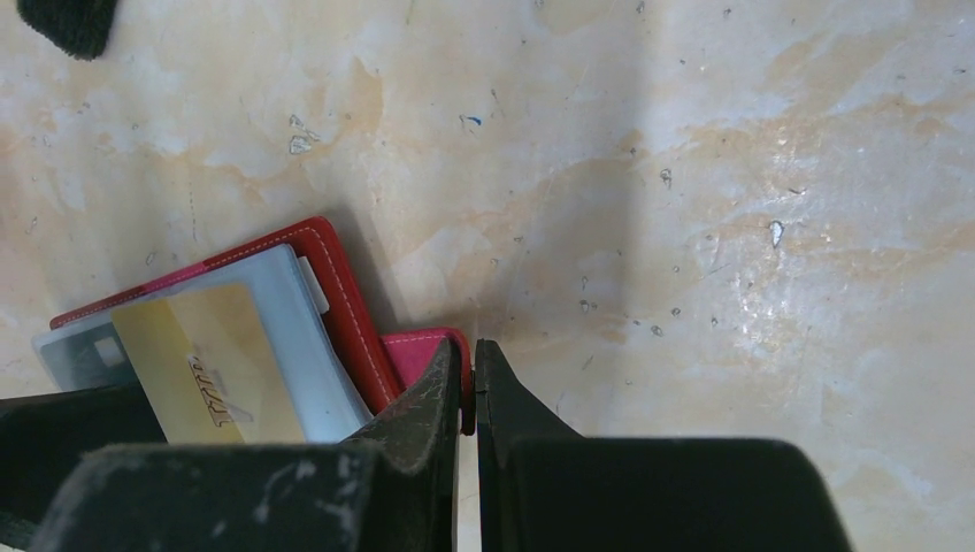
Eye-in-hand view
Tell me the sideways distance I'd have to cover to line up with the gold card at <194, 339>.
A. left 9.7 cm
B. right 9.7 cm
A.
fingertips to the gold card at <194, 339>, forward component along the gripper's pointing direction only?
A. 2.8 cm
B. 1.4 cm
B.
